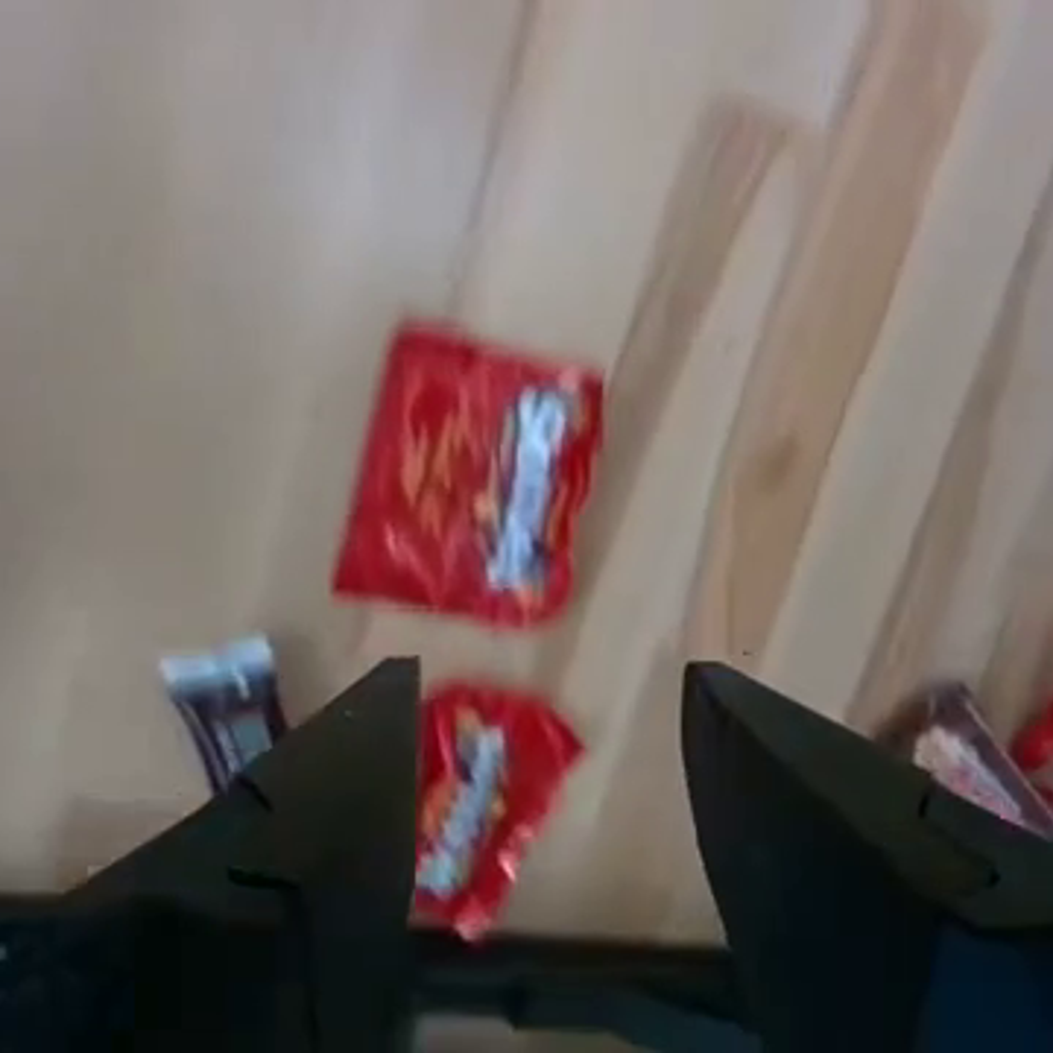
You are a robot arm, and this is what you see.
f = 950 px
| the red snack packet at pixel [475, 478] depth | 28 centimetres |
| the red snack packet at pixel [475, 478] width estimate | 7 centimetres |
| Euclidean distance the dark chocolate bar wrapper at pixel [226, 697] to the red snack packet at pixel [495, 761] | 9 centimetres |
